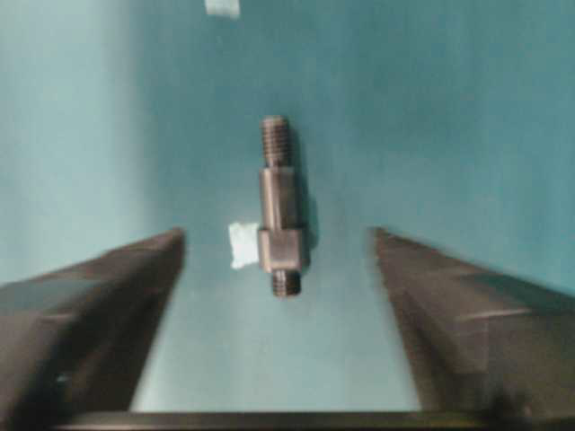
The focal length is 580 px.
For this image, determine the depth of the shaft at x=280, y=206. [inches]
8.1 inches.
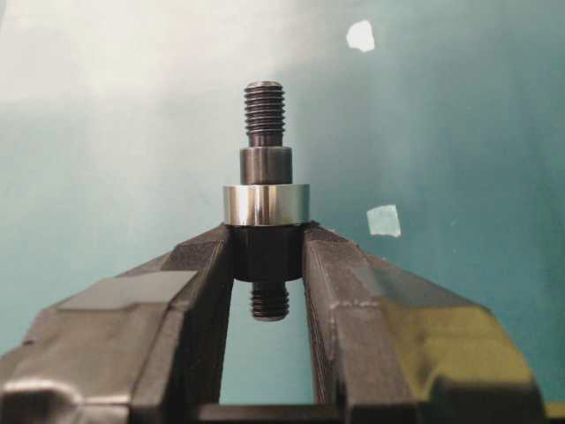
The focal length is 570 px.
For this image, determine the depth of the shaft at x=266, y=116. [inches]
6.2 inches.
